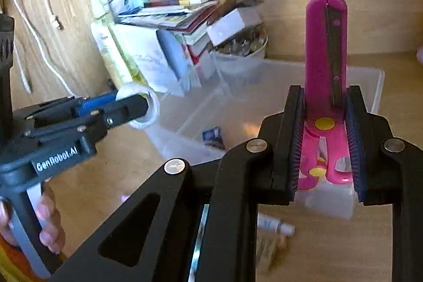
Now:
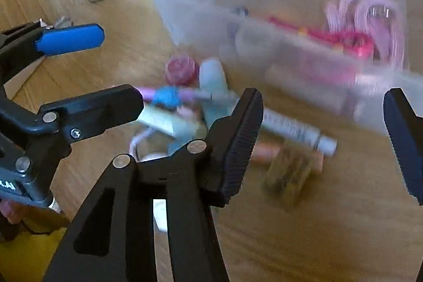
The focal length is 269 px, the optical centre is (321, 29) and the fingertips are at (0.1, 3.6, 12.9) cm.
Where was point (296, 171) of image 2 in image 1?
[265, 248]
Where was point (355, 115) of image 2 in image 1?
[306, 205]
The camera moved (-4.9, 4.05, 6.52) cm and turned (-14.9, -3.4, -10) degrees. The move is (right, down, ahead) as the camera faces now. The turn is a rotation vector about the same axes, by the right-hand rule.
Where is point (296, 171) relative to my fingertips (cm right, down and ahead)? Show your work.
Match in image 1: (265, 248)
Lens distortion: too large to triangulate
Depth ≈ 14.9 cm
Right of the camera ≈ -1.5 cm
Down from the camera ≈ 8.8 cm
Offset = (right, down, depth) - fingertips = (-1.5, 8.8, 14.9) - (0.1, 3.6, 12.9) = (-1.6, 5.2, 2.0) cm
Between the fingers? no
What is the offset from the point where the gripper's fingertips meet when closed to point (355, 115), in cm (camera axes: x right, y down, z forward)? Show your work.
Match in image 1: (306, 205)
Lens distortion: too large to triangulate
Depth ≈ 19.0 cm
Right of the camera ≈ 2.5 cm
Down from the camera ≈ 6.3 cm
Offset = (right, down, depth) - fingertips = (2.5, 6.3, 19.0) - (0.1, 3.6, 12.9) = (2.4, 2.7, 6.1) cm
Between the fingers? no
